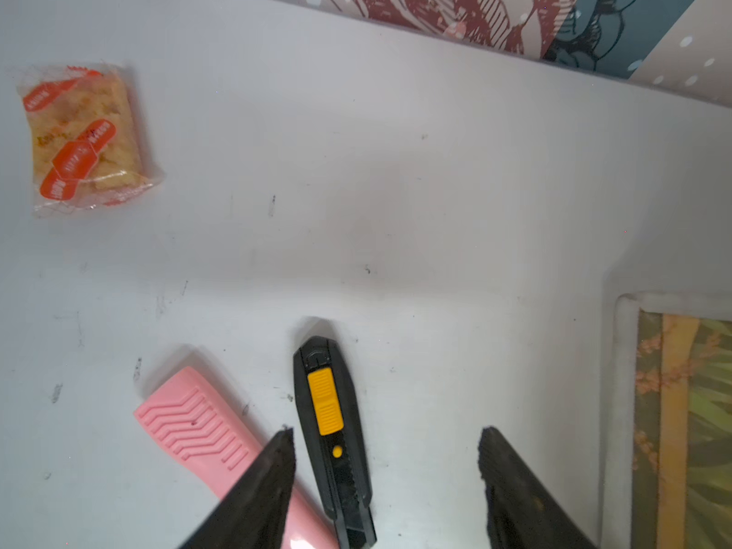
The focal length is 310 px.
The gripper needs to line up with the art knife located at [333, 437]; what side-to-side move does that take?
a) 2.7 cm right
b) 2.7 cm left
b
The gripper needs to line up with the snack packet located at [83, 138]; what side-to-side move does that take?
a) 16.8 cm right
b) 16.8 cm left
b
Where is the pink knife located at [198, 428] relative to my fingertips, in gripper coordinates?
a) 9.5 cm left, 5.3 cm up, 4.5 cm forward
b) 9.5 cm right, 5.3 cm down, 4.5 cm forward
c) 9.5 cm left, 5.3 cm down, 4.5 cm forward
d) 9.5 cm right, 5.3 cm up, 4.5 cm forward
c
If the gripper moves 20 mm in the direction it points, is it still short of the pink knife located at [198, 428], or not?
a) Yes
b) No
a
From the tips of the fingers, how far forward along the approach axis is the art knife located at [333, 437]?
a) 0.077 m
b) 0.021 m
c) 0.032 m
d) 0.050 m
d
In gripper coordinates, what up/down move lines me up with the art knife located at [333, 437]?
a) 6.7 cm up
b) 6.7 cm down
b
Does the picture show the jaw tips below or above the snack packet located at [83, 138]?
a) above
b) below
b
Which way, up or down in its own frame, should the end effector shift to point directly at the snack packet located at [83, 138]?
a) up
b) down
a
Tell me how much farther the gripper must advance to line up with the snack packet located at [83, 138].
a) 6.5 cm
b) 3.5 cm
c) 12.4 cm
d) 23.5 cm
c
